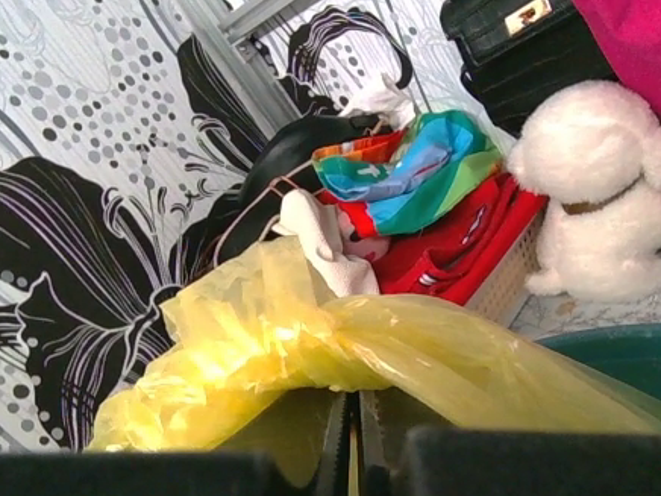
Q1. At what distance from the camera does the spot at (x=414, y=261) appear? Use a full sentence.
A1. Relative to the camera, the spot at (x=414, y=261) sits at a depth of 63.1cm.

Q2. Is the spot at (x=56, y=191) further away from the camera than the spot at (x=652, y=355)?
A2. Yes

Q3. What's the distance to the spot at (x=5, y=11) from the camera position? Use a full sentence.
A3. Along the camera's viewing axis, the spot at (x=5, y=11) is 65.5cm out.

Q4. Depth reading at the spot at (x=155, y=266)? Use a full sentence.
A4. As far as I can tell, the spot at (x=155, y=266) is 74.5cm from the camera.

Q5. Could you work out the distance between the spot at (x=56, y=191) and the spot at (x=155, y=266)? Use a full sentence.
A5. The distance from the spot at (x=56, y=191) to the spot at (x=155, y=266) is 14.3cm.

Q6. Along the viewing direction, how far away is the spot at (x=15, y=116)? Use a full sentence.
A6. The spot at (x=15, y=116) is at a depth of 65.2cm.

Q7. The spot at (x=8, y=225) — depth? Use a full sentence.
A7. The distance between the lens and the spot at (x=8, y=225) is 63.6cm.

